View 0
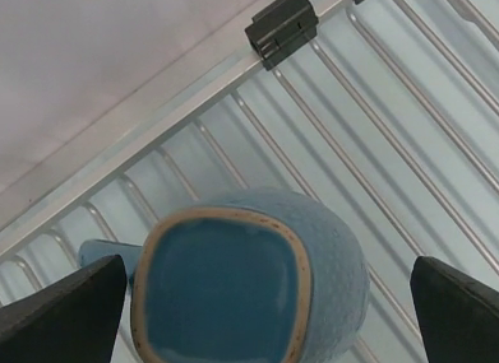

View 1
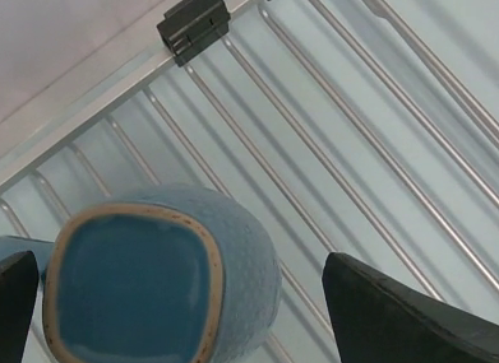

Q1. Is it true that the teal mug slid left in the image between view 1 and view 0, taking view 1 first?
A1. No.

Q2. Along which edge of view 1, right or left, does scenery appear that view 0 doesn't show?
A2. Right.

